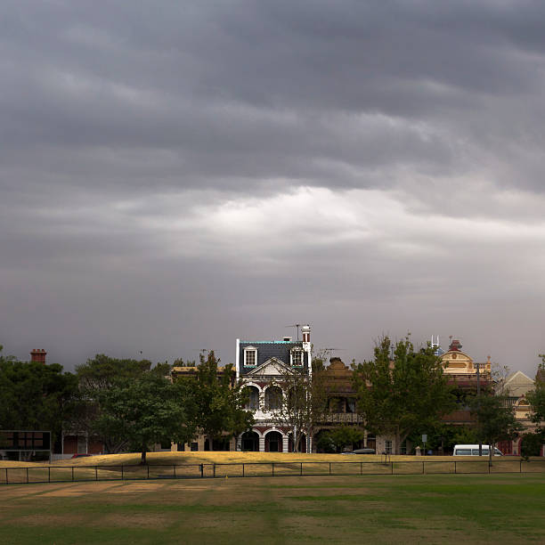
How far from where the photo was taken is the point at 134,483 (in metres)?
63.5

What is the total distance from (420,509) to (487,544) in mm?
12051

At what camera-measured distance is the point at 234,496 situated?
5003 centimetres

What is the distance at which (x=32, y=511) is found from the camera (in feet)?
137

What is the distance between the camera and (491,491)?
5319 cm

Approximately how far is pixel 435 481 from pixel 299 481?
10829 millimetres

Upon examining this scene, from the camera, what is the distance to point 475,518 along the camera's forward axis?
37188mm

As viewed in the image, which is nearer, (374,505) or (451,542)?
(451,542)

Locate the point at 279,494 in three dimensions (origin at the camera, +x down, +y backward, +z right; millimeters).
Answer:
(14183, -51781, 426)

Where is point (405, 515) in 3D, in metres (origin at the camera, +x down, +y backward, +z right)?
(11.56, -38.66, 6.34)

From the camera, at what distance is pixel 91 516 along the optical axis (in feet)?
128

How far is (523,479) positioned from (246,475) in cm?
2451

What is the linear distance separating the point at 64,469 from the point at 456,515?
154ft

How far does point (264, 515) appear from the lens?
39.0 metres

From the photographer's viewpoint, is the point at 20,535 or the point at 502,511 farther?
the point at 502,511

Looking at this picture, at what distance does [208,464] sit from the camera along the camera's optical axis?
75.8 m

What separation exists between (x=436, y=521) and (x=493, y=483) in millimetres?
27419

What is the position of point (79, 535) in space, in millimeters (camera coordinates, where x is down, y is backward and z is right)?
(10401, -32062, -7620)

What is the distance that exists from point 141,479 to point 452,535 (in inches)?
1690

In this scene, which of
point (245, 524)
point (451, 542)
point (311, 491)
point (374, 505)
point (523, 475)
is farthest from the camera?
point (523, 475)

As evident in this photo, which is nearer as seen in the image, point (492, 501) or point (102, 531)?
point (102, 531)

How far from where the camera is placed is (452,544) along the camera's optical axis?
96.3ft

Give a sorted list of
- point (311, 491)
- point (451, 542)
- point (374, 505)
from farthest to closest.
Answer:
point (311, 491)
point (374, 505)
point (451, 542)
